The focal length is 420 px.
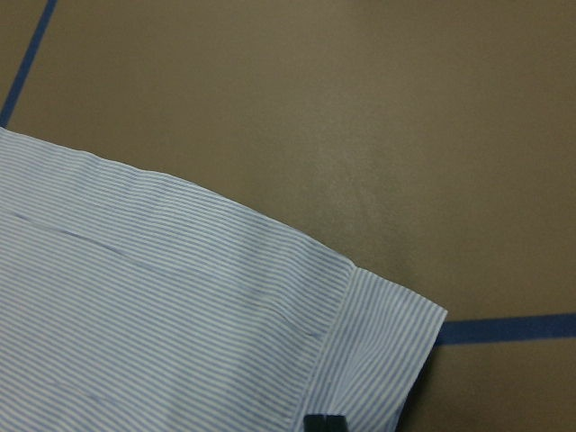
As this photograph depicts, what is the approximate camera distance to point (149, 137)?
0.258m

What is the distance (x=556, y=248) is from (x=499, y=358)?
59mm

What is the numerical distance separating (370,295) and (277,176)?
83mm

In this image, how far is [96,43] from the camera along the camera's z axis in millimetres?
312

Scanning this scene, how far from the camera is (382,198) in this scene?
8.45 inches

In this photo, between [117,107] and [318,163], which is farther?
[117,107]

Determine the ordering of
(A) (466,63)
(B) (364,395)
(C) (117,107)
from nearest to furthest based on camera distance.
(B) (364,395) → (A) (466,63) → (C) (117,107)

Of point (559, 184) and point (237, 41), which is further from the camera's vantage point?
point (237, 41)

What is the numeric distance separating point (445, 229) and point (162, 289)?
0.468ft

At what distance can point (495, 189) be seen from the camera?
0.682 feet

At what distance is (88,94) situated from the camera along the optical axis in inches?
11.25

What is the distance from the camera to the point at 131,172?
247mm

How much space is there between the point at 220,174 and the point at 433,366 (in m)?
0.146

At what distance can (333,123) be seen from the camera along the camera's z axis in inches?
9.55

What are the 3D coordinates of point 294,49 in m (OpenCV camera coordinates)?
(0.004, -0.110, 0.278)

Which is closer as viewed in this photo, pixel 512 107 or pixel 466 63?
pixel 512 107

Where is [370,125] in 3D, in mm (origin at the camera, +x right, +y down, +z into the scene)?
(47, -51, 238)

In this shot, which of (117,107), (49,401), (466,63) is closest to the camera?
(49,401)

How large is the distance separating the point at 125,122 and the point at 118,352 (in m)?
0.145

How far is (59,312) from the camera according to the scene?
0.688ft

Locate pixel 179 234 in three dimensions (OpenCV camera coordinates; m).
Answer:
(-0.058, 0.011, 0.221)

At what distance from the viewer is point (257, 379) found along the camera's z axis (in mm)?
179

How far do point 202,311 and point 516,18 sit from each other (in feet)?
0.851
